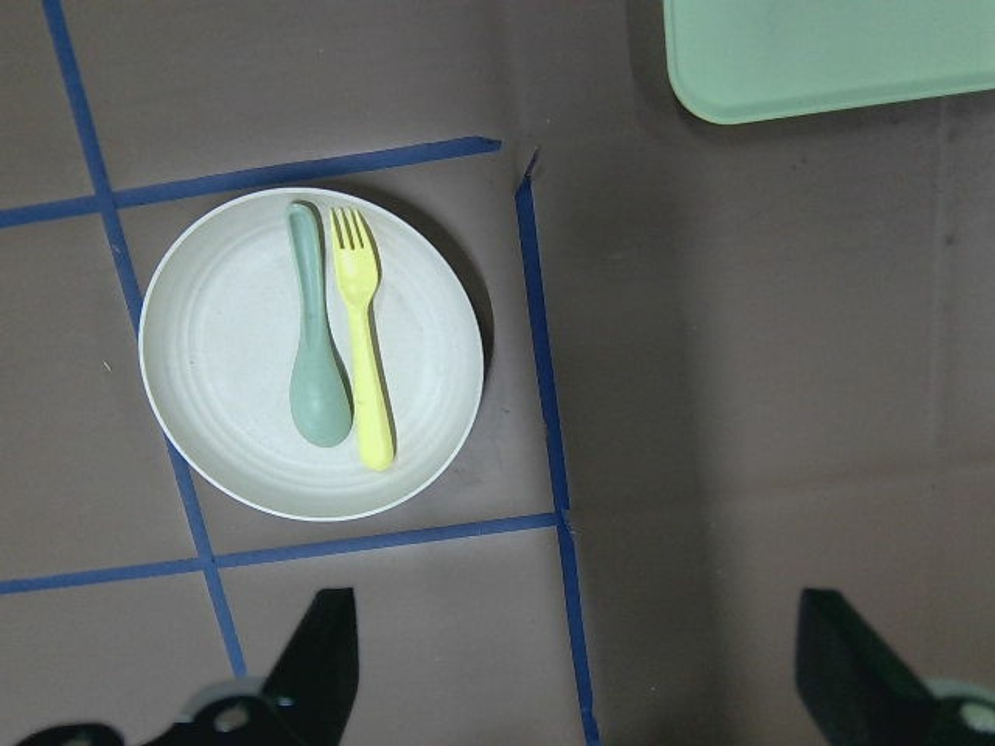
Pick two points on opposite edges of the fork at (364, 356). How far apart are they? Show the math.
True span ≈ 16.0 cm
Edge pixels: (350, 208), (376, 470)
Apparent span = √((376 - 350)² + (470 - 208)²) = 263 px
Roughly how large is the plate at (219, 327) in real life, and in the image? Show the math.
True span ≈ 20.0 cm
Edge pixels: (140, 354), (481, 354)
Apparent span = 481 - 140 = 341 px
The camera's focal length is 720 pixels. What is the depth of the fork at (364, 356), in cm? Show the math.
Distance = focal length × true span / apparent span = 720 × 16.0 / 263 = 43.8 cm
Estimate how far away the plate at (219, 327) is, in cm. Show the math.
Distance = focal length × true span / apparent span = 720 × 20.0 / 341 = 42.2 cm
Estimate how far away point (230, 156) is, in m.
0.42
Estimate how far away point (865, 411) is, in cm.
45.5
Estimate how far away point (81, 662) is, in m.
0.51
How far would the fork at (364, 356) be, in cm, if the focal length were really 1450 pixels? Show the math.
Distance = focal length × true span / apparent span = 1450 × 16.0 / 263 = 88.2 cm
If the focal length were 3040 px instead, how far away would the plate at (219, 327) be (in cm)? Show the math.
Distance = focal length × true span / apparent span = 3040 × 20.0 / 341 = 178.3 cm
